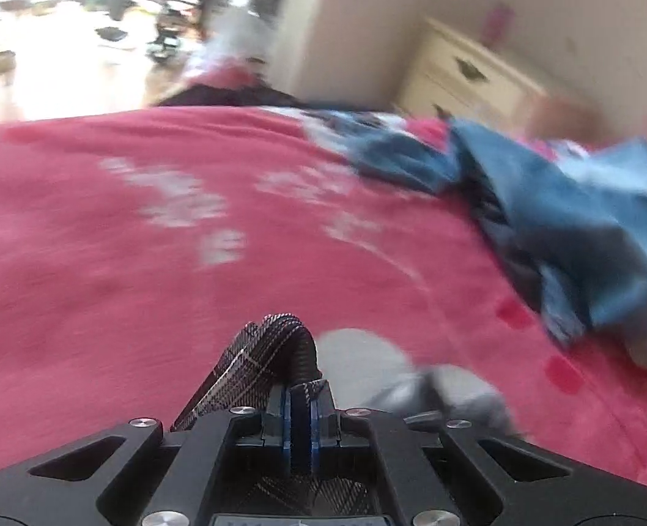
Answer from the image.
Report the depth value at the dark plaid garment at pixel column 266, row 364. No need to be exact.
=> about 139 millimetres
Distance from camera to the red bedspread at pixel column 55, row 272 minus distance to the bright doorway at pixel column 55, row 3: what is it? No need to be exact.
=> about -1310 millimetres
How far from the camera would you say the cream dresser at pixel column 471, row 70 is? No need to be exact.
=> about 1242 millimetres
